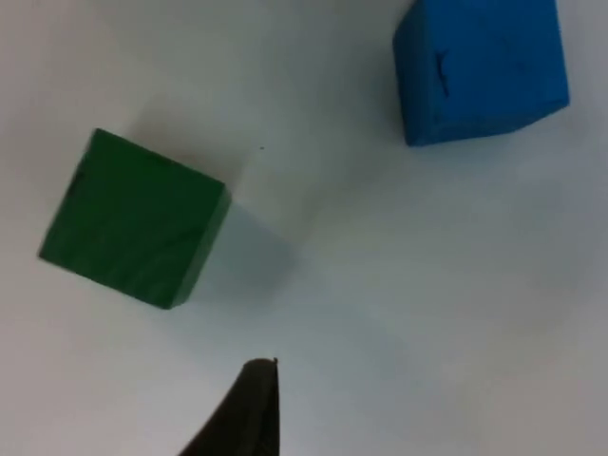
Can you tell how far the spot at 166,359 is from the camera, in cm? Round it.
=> 25cm
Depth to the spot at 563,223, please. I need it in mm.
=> 266mm
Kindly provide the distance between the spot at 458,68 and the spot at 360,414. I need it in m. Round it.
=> 0.15m
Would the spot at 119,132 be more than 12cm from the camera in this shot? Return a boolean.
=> true
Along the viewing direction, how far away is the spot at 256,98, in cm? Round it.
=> 26cm
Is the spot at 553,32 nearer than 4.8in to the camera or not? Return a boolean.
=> false
